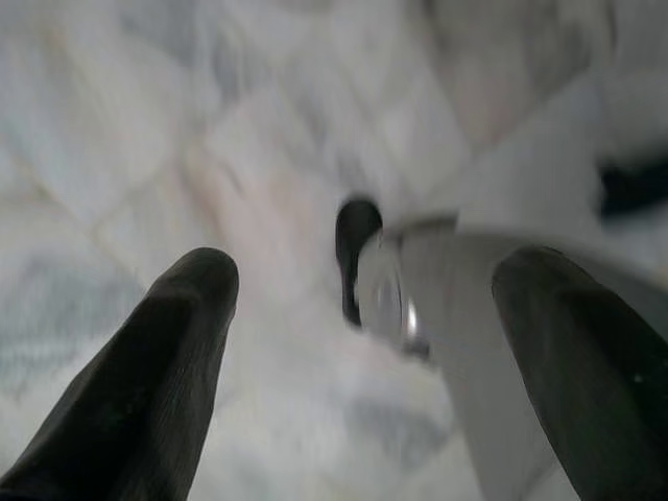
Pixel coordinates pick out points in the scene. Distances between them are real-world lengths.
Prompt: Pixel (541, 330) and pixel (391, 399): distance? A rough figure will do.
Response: approx 0.60m

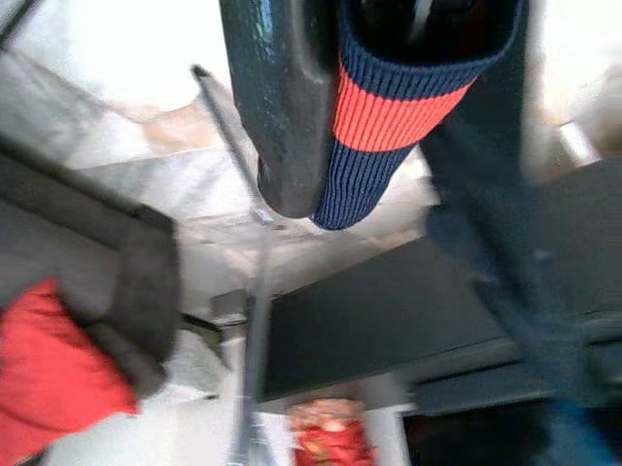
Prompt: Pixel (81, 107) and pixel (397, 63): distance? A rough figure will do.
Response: approx 1.05m

